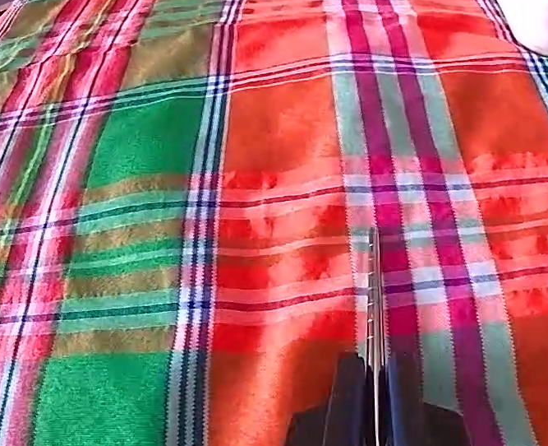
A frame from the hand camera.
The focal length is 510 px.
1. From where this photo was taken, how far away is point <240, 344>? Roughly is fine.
The camera is 14 centimeters from point <240, 344>.
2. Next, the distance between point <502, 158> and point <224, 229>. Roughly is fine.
Roughly 10 centimeters in a straight line.
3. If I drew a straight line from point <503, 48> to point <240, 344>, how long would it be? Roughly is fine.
Approximately 17 centimeters.
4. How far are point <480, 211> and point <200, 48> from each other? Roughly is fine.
Roughly 15 centimeters.
